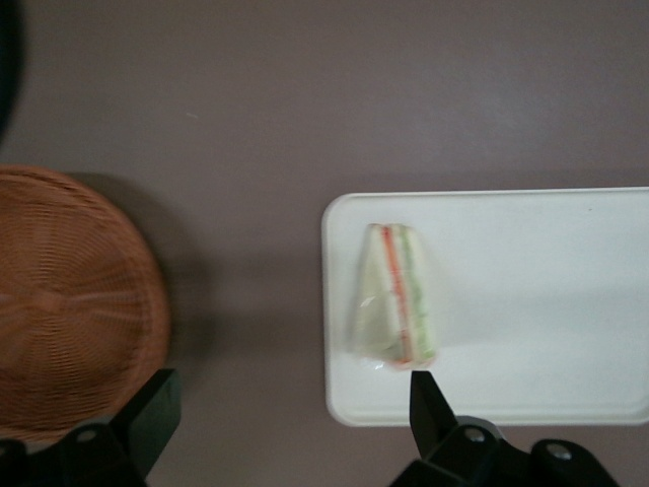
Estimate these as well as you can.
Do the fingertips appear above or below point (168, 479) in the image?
In the image, the fingertips are above point (168, 479).
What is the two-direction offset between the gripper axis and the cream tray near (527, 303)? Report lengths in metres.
To line the gripper up with the cream tray near (527, 303) in its own frame, it should move 0.233 m to the right and 0.052 m down.
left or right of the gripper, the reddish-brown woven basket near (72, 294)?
left
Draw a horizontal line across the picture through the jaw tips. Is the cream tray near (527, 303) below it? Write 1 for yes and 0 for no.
0.
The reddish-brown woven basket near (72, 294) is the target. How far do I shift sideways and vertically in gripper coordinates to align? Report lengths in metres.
It's 0.269 m to the left and 0.043 m down in the gripper's frame.
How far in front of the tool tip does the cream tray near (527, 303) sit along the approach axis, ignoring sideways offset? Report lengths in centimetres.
25.9 cm from the fingertips.
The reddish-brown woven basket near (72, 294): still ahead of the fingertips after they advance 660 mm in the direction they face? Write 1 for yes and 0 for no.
0
